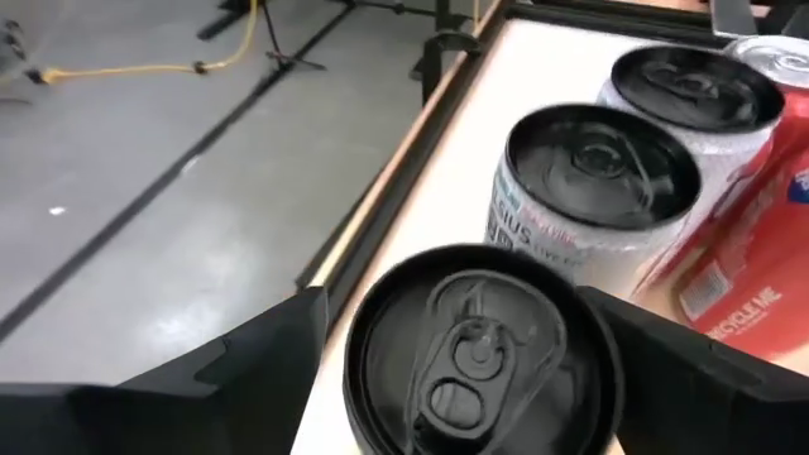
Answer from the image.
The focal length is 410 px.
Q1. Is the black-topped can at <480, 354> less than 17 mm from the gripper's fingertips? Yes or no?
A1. No.

